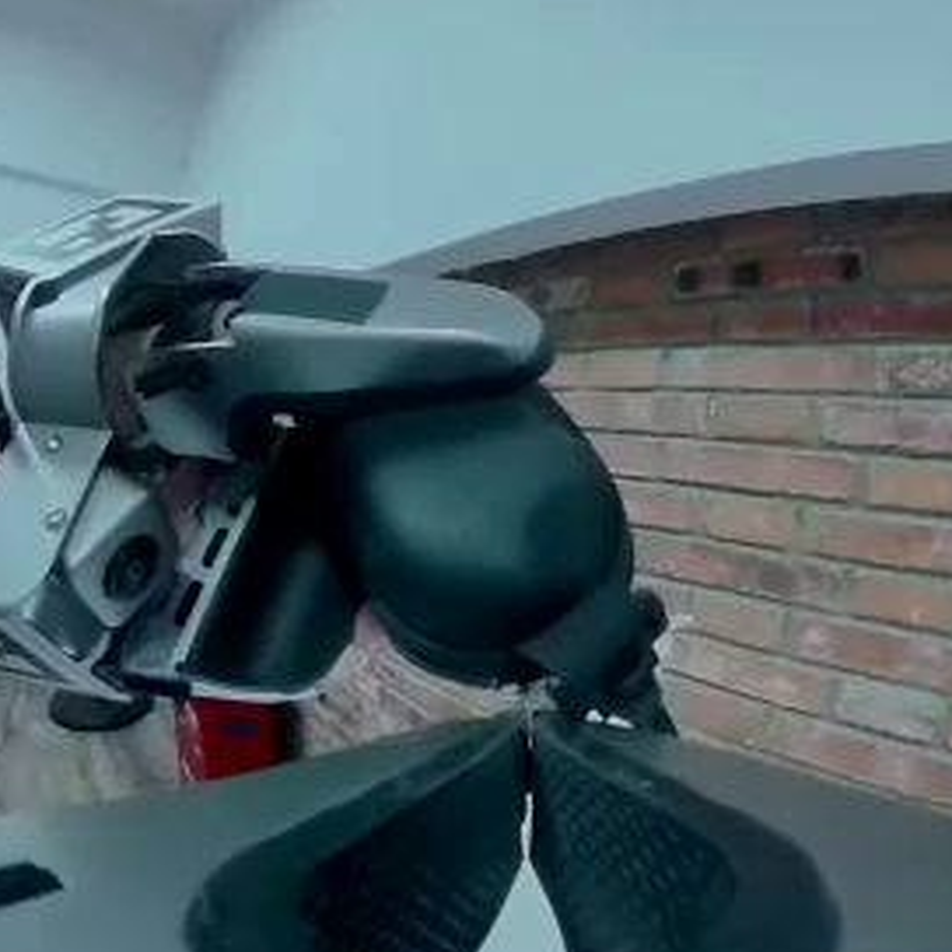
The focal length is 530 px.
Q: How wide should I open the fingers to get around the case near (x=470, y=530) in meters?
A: About 0.064 m.
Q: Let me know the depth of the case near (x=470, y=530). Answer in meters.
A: About 0.112 m.
